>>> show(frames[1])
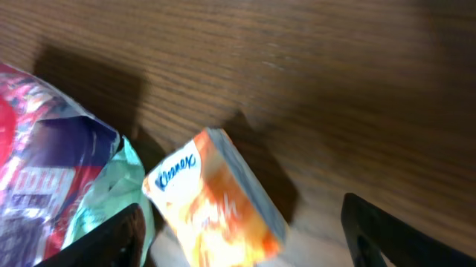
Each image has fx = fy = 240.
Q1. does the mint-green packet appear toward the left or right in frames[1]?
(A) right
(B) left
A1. B

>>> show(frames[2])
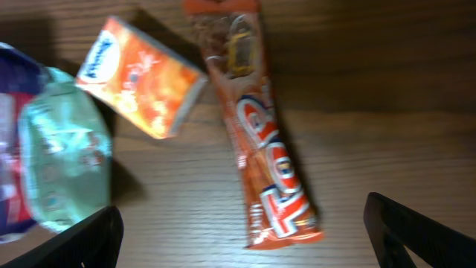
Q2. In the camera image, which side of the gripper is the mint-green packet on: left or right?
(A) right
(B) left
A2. B

